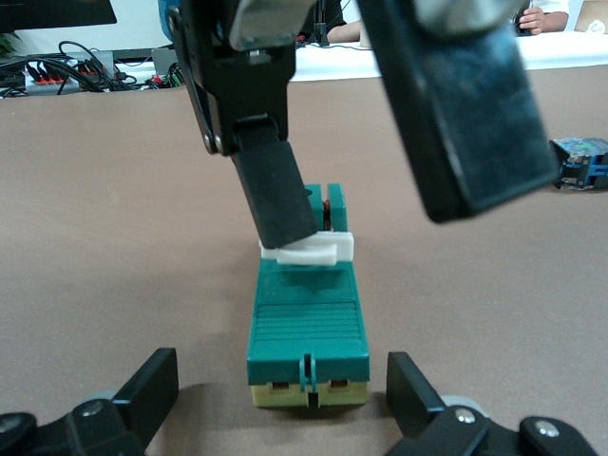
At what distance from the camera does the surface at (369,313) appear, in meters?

around 0.183m

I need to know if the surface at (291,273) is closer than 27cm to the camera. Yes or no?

yes

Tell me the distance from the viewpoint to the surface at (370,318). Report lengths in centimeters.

around 18.0cm

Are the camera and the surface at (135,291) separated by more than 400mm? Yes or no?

no

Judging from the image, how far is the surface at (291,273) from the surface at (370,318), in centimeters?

around 4.8cm

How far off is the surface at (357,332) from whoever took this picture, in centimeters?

around 13.6cm

